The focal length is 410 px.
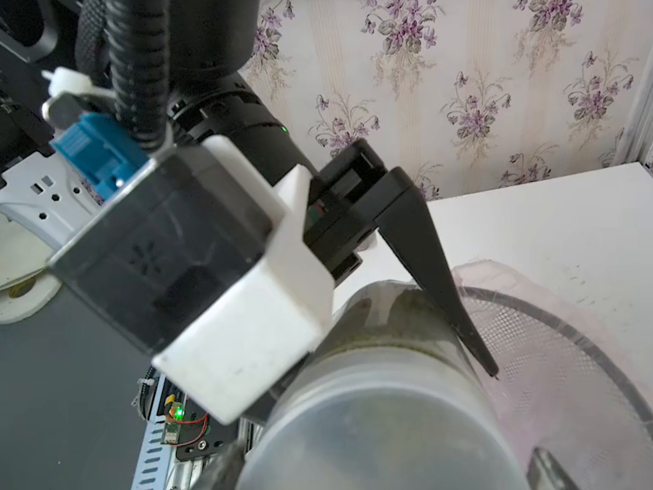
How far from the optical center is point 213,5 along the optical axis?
0.141 m

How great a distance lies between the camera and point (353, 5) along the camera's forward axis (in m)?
0.575

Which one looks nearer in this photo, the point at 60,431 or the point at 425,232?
the point at 425,232

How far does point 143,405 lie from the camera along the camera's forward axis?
0.591 meters

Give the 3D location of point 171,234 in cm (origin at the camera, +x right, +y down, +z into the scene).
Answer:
(-2.6, -0.2, 7.7)

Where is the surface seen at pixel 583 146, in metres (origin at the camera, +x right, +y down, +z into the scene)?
(0.500, -0.179, 0.730)

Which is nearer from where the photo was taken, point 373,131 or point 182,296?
point 182,296

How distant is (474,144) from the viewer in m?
0.726

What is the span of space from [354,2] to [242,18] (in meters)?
0.495

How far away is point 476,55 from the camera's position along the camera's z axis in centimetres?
61.7

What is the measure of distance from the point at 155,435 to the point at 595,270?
64.8 centimetres

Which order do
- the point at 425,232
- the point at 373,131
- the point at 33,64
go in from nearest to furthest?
the point at 425,232
the point at 33,64
the point at 373,131

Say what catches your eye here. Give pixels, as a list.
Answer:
- clear jar (397, 330)

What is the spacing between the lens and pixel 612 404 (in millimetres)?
224

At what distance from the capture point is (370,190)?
0.153m

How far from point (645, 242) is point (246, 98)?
67.7 cm

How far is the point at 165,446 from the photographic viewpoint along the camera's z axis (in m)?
0.548

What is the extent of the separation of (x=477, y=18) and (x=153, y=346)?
65.4cm
